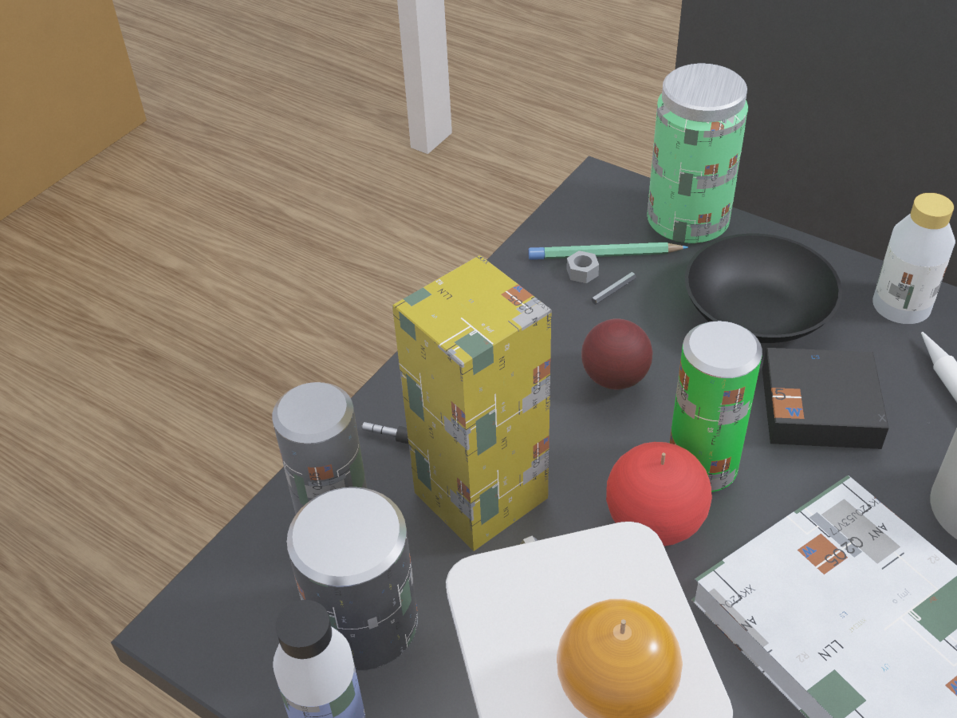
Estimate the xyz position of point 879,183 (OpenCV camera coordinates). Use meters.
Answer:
(0.431, -0.188, 1.230)

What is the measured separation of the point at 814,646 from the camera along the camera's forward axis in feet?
2.402

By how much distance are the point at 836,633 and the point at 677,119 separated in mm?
444

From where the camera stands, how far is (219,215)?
2398 mm

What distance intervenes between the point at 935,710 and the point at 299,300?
65.54 inches

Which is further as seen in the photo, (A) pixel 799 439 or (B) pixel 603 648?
(A) pixel 799 439

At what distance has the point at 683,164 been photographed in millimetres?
983

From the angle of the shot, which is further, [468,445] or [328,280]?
[328,280]

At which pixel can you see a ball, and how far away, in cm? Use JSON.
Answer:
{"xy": [616, 353], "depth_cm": 88.7}

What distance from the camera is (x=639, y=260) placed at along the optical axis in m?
1.036

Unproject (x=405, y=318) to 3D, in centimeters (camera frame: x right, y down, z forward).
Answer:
(-4.6, -2.5, 71.5)

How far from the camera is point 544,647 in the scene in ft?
2.146

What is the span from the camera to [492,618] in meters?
0.668

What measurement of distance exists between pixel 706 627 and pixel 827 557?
96 mm

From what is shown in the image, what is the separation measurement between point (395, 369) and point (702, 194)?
310mm

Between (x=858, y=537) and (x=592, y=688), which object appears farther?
(x=858, y=537)

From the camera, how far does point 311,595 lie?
70.3cm

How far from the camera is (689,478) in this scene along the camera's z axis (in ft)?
2.569
